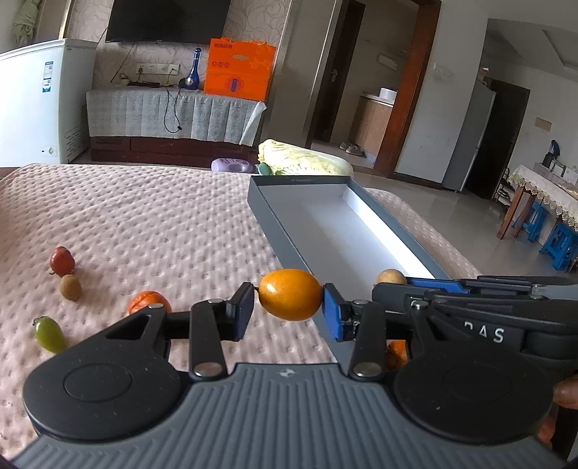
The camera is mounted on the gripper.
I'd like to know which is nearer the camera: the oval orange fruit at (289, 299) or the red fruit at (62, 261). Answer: the oval orange fruit
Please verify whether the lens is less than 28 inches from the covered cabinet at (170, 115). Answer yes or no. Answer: No.
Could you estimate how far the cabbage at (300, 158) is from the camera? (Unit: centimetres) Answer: 50.1 centimetres.
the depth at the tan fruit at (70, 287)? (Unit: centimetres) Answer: 18.9 centimetres from the camera.
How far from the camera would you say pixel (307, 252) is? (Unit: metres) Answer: 0.319 metres.
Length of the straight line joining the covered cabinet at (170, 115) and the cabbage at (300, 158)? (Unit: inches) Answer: Straight line: 55.2 inches.
